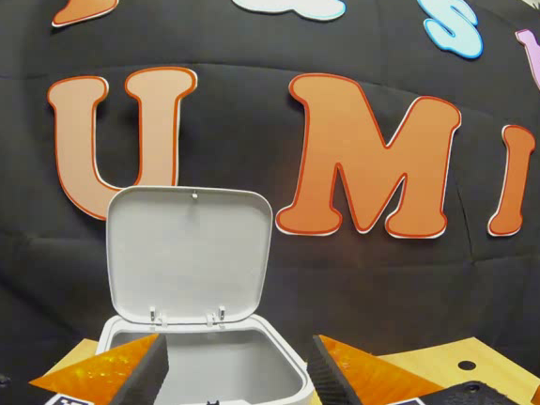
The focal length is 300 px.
Query: How far is the lid at pixel 189,233 from me, looking through this camera (m)? Just the number.
Result: 0.368
Query: 0.4 meters of clearance, enough for the lid at pixel 189,233? (Y/N)
Result: Y.
